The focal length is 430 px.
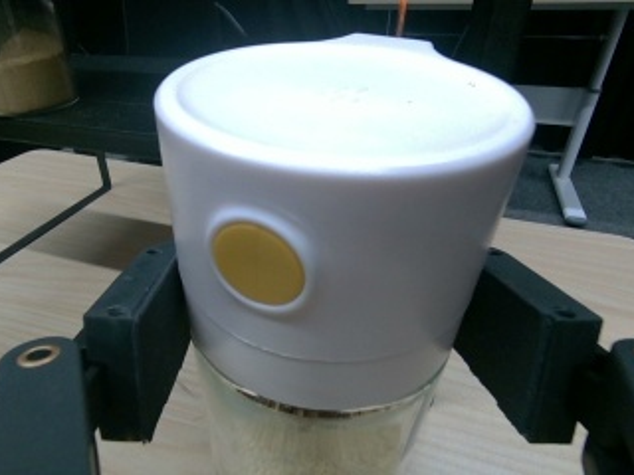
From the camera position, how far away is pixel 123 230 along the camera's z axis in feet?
1.394

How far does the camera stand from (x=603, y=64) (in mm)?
1587

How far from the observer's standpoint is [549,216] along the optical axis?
163.5 cm

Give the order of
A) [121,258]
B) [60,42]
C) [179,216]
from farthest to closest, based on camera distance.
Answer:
[121,258] > [60,42] > [179,216]

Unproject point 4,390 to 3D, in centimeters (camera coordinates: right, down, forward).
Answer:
(-4.2, 2.0, 5.4)

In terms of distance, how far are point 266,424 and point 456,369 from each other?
0.234 metres

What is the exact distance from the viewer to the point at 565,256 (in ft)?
1.311

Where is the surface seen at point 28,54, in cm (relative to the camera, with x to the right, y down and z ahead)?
(-16.6, -10.6, 23.4)

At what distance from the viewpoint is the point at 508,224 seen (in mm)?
447

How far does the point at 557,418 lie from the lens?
0.245 feet

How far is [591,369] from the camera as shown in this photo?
0.237 ft

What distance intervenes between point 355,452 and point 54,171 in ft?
1.985

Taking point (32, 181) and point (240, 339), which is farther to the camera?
point (32, 181)

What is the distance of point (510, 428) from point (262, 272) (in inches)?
9.64

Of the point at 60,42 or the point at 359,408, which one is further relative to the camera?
the point at 60,42

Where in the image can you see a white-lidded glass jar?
(337, 228)

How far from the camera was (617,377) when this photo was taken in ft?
0.212
